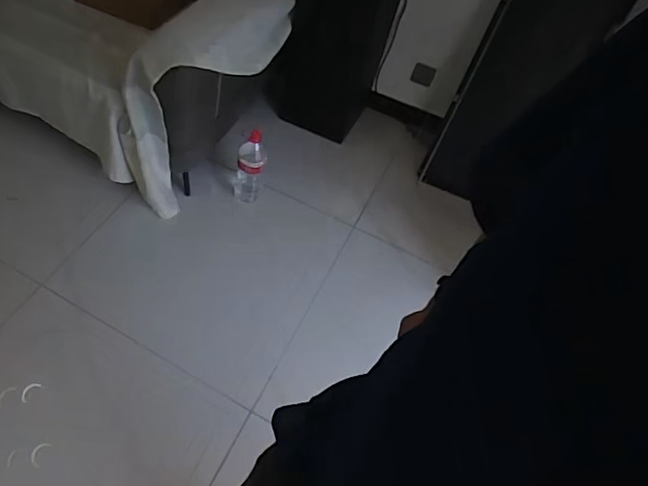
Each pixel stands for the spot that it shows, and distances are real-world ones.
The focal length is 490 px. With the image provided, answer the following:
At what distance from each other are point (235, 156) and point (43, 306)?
0.834m

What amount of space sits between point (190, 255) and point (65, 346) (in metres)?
0.528

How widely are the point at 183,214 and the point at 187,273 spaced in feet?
0.731

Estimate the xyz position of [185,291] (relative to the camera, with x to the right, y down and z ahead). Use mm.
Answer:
(-514, 177, 1780)

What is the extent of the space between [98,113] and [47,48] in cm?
26.0

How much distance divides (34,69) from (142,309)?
34.36 inches

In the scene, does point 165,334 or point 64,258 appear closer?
point 64,258

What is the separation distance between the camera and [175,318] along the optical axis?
1.746 m

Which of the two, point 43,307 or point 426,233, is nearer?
point 43,307

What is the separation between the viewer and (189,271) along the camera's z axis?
179.4 centimetres

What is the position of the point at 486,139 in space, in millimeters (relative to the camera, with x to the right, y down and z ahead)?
(611, -401, 1983)

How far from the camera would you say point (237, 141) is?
1.781 m

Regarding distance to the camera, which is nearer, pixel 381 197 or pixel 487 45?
pixel 487 45

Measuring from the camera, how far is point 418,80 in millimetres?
2115

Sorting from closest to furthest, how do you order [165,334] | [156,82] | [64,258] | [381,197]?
[156,82], [64,258], [165,334], [381,197]

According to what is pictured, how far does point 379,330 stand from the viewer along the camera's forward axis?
79.04 inches

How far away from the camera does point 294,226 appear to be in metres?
1.960

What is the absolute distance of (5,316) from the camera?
150.9 cm

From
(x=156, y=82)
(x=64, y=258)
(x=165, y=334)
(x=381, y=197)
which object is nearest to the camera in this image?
(x=156, y=82)

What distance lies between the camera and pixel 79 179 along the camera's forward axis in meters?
1.614

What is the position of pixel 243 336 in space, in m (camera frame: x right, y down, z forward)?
(-0.308, 0.351, 1.857)

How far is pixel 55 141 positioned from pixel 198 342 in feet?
2.930

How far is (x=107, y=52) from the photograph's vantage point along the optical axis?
1518 mm
